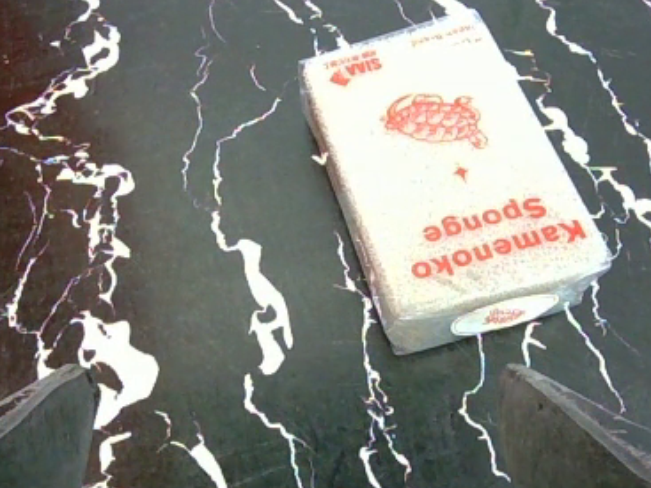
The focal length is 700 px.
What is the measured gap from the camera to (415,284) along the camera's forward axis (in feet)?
0.68

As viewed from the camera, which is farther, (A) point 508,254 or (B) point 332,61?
(B) point 332,61

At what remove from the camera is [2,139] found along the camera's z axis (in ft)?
0.92

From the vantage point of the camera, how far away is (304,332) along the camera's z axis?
8.98 inches

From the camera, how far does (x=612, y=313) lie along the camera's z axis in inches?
8.96

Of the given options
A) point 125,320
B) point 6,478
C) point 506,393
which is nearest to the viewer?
point 6,478

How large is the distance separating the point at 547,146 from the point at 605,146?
2.00 inches

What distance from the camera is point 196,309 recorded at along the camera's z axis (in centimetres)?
23.4

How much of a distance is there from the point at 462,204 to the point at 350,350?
0.190 feet

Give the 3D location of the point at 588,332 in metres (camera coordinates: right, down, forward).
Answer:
(0.085, 0.029, 0.224)

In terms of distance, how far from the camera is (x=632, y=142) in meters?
0.27

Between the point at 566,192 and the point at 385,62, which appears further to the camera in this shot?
the point at 385,62

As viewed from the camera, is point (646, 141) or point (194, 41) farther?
point (194, 41)

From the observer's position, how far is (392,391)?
0.22m

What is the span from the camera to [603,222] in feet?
0.81

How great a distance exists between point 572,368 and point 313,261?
92 mm

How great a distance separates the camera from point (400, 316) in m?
0.20

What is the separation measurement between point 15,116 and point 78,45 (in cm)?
4.4

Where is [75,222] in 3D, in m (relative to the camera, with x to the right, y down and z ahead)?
(-0.093, -0.008, 0.255)

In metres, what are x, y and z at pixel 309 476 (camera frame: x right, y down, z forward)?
(-0.005, 0.069, 0.203)

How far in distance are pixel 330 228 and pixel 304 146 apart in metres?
0.04

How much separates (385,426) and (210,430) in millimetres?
54

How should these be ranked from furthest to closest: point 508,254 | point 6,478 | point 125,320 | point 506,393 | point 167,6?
1. point 167,6
2. point 125,320
3. point 508,254
4. point 506,393
5. point 6,478
